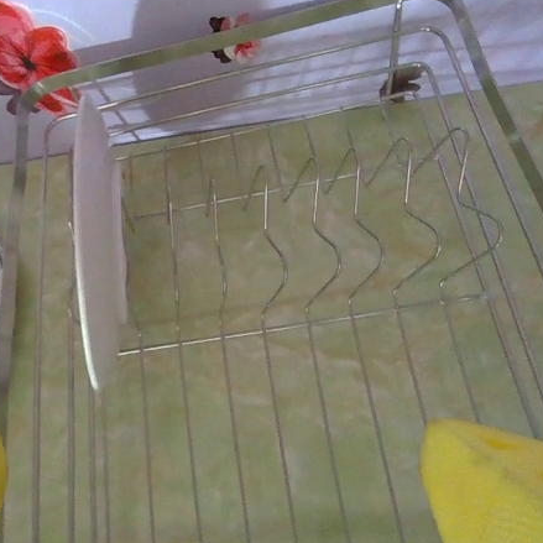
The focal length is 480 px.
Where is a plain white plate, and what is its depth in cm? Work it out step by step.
Pixel: (97, 172)
Edge pixels: (91, 102), (107, 380)
Size in pixels = √((107 − 91)² + (380 − 102)²) = 278 px
Actual size ≈ 15.3 cm
Depth = focal length × actual size / size in pixels = 480 × 15.3 / 278 = 26.4 cm
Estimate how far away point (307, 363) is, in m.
0.347
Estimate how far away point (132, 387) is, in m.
0.369
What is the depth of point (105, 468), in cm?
35.2
